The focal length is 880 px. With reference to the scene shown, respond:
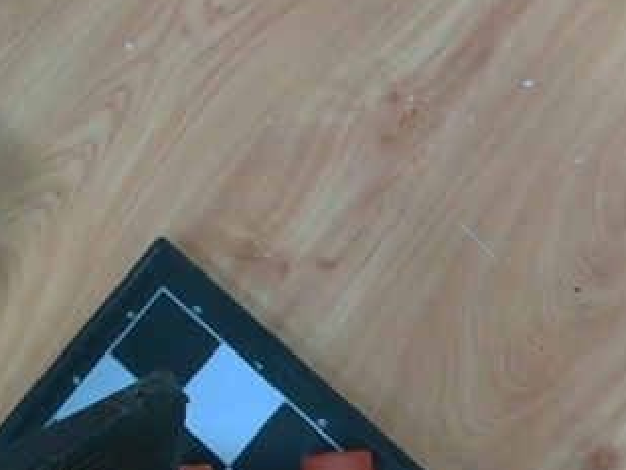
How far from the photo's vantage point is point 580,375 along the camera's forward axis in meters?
0.343

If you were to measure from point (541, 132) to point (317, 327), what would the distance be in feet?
0.414

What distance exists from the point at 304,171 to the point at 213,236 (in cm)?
4.9

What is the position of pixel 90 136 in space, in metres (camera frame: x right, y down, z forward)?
(-0.099, -0.044, 0.419)

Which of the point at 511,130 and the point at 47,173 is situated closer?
the point at 511,130

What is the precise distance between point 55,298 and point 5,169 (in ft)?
0.218

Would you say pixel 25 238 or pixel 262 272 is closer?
pixel 262 272

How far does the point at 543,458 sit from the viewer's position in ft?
1.122

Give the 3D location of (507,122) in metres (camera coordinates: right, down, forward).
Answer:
(0.083, -0.048, 0.368)

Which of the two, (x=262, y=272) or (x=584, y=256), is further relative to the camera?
(x=262, y=272)

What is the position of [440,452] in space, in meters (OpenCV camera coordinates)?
(0.053, 0.090, 0.354)

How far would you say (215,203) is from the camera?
0.398 metres

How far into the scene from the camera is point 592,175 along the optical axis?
0.355 m

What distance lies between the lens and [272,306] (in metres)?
0.383

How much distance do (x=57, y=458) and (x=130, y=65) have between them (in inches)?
13.09

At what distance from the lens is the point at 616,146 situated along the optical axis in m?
0.354

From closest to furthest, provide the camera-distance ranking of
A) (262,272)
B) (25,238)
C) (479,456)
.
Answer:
(479,456) → (262,272) → (25,238)

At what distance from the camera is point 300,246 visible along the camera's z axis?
384 millimetres

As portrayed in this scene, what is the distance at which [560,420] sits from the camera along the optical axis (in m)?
0.343

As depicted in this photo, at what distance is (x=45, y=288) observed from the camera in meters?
0.413

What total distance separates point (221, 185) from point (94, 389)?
10.2 centimetres

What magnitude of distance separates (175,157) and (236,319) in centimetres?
8.5

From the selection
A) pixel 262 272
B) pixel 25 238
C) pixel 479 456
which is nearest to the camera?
pixel 479 456
